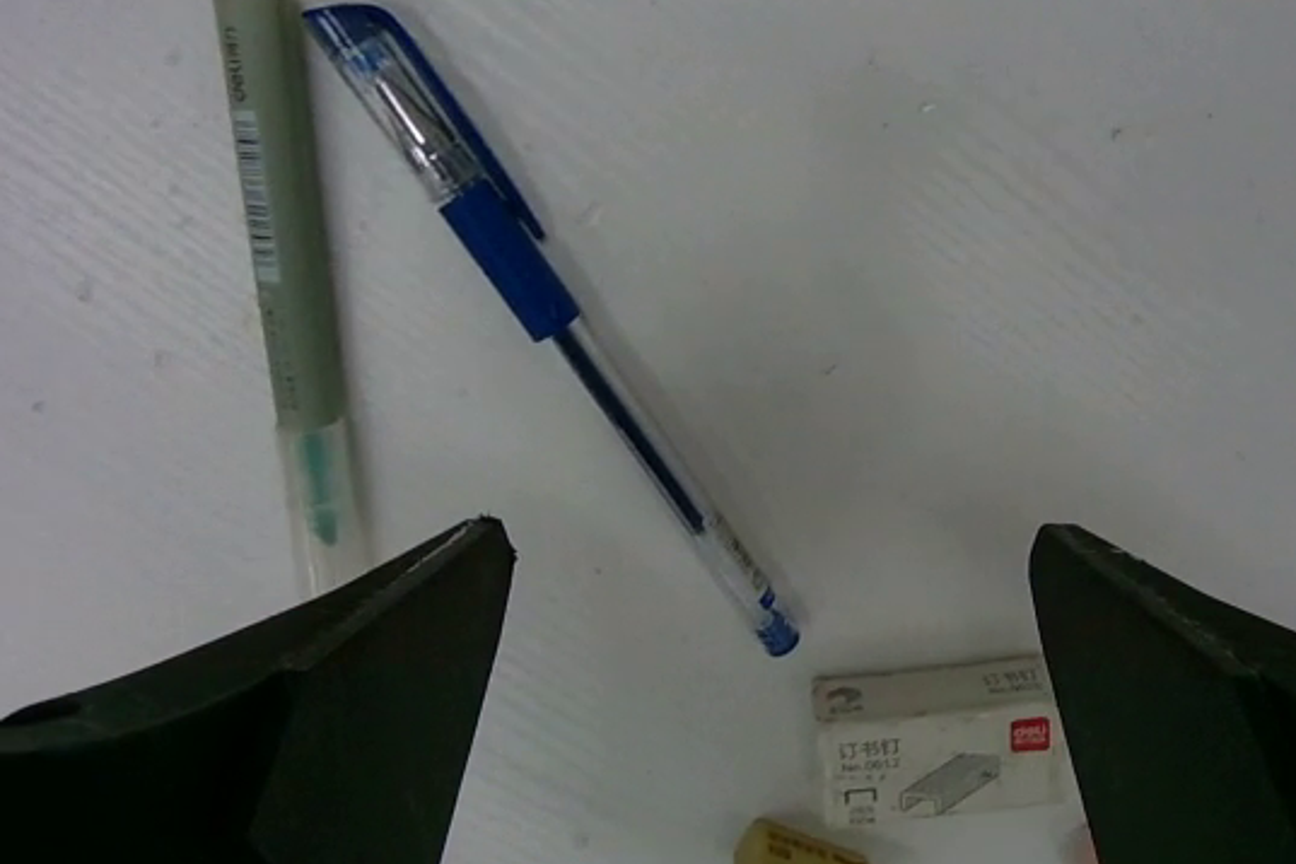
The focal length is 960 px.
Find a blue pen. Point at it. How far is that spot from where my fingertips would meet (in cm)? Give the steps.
Where the fingertips would meet: at (764, 542), depth ~ 14.9 cm
Blue pen: at (368, 44), depth ~ 15.6 cm
Forward = object depth - fingertip depth = 15.6 - 14.9 = 0.7 cm
Right of the fingertips ~ -6.5 cm
Down from the fingertips ~ -8.1 cm
Straight-line distance = sqrt(forward**2 + right**2 + down**2) = sqrt(0.7**2 + (-6.5)**2 + (-8.1)**2) = 10.4 cm
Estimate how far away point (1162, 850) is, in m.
0.100
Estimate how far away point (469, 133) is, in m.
0.165
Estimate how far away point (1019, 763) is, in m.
0.205
